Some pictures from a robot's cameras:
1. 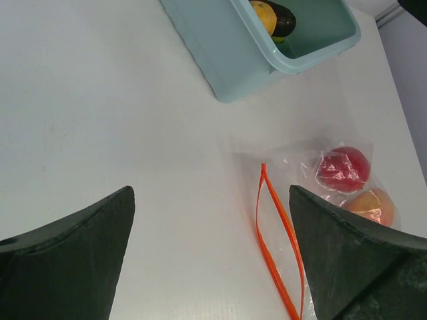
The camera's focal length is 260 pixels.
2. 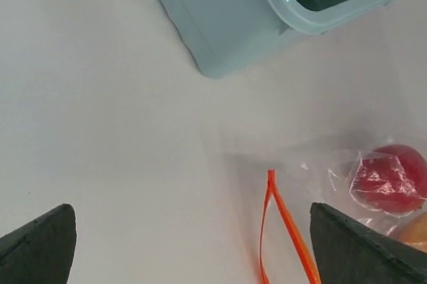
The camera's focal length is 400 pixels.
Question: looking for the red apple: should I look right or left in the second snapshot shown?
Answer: right

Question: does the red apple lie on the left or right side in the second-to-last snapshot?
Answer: right

